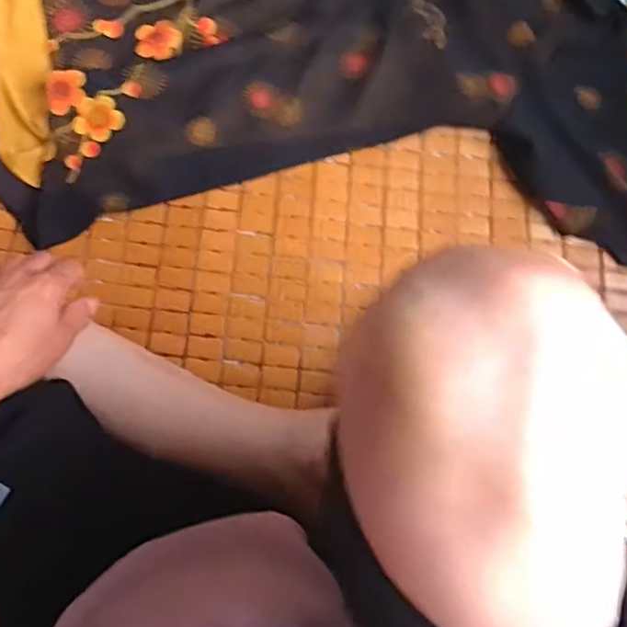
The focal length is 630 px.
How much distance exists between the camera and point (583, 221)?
60.3 centimetres

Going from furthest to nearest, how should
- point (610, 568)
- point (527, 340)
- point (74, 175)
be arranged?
1. point (74, 175)
2. point (610, 568)
3. point (527, 340)

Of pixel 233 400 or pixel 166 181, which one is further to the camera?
pixel 166 181

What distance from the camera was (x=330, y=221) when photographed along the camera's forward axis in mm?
603

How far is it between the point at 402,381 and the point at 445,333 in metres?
0.020

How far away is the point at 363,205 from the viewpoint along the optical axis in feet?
1.996

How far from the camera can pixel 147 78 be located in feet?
1.920

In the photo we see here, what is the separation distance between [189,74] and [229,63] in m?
0.041

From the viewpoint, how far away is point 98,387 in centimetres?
46.5

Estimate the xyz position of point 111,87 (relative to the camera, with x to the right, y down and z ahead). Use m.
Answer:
(-0.197, -0.220, 0.575)

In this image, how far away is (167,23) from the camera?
600 mm

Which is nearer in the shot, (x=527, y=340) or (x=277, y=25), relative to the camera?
(x=527, y=340)

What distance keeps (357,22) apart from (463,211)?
22.0 centimetres

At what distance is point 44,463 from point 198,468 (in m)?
0.111

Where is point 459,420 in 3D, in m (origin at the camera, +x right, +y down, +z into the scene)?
(0.041, 0.030, 0.191)

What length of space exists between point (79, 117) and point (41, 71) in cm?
7.4

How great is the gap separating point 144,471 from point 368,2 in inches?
19.29

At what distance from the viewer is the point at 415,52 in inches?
23.81

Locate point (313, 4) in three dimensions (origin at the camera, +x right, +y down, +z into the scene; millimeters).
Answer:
(1, -321, 614)

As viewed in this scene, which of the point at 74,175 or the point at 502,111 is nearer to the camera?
the point at 74,175

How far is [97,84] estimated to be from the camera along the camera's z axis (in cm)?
57.1

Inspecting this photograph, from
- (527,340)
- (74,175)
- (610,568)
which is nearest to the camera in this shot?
(527,340)

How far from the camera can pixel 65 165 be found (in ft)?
1.849
